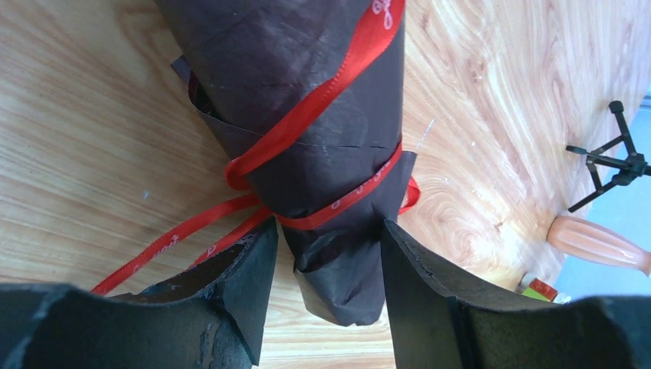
<question>Is it the case that the spot at pixel 205,246 is closer to the camera than the spot at pixel 120,27?
A) Yes B) No</question>
<answer>B</answer>
<question>Which is the more faraway one, the spot at pixel 202,78 or the spot at pixel 137,272?
A) the spot at pixel 202,78 B) the spot at pixel 137,272</question>
<answer>B</answer>
<question>Range to the spot at pixel 278,43?
A) 7.7 centimetres B) 12.9 centimetres C) 4.5 centimetres</question>
<answer>A</answer>
<question>Range to the spot at pixel 502,252?
A) 20.8 centimetres B) 146.4 centimetres C) 76.4 centimetres D) 39.9 centimetres</question>
<answer>D</answer>
<question>Roughly how far is the spot at pixel 120,27 from the spot at pixel 137,272 in the actual scene?
A) 8.2 centimetres B) 5.2 centimetres C) 12.9 centimetres D) 20.4 centimetres</question>
<answer>A</answer>
